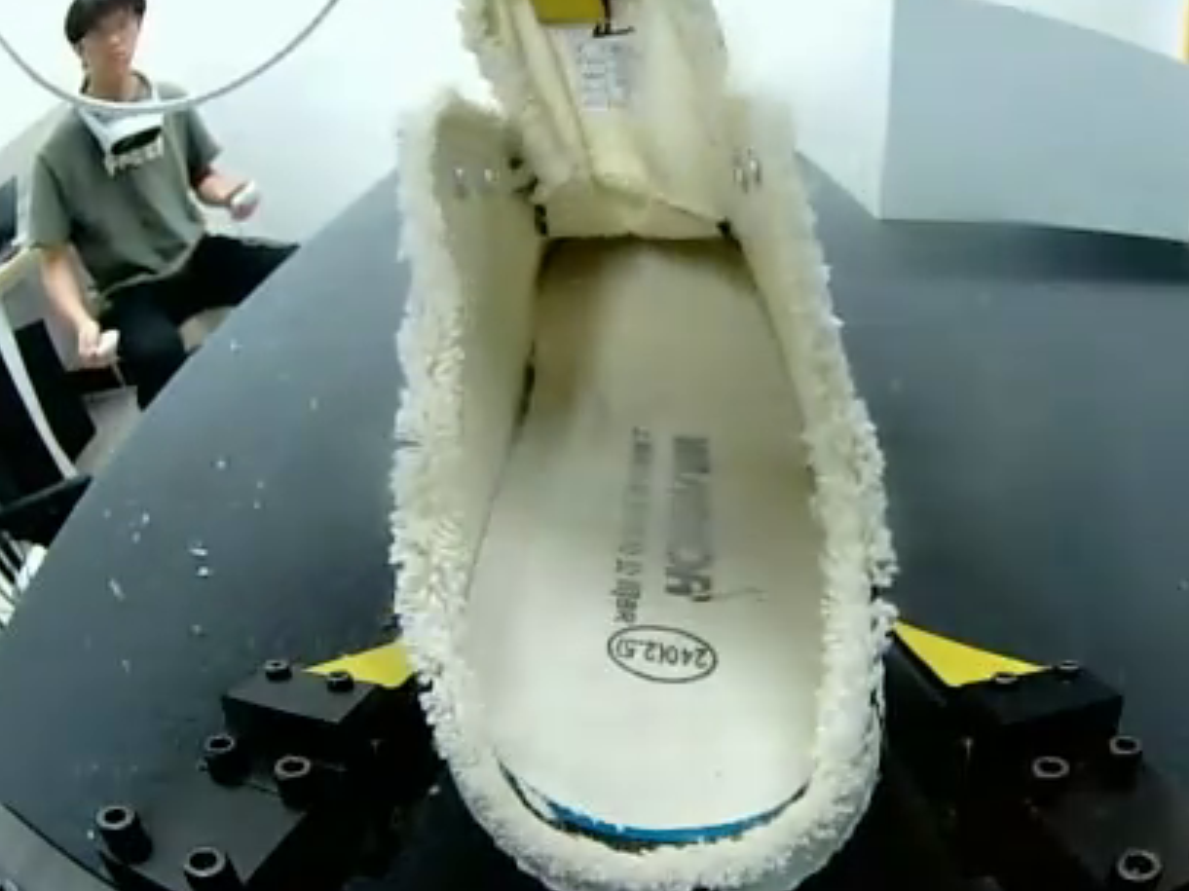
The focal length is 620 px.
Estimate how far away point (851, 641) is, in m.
0.076
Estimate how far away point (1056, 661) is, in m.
0.114
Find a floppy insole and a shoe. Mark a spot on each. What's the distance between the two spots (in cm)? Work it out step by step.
Floppy insole: at (647, 632), depth ≈ 9.8 cm
Shoe: at (647, 559), depth ≈ 11.3 cm
Difference across the image ≈ 0.9 cm
Depth difference = 11.3 - 9.8 = 1.5 cm
Distance = sqrt(difference across the image^2 + depth difference^2) = sqrt(0.9^2 + 1.5^2) = 1.7 cm
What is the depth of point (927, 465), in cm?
17.0
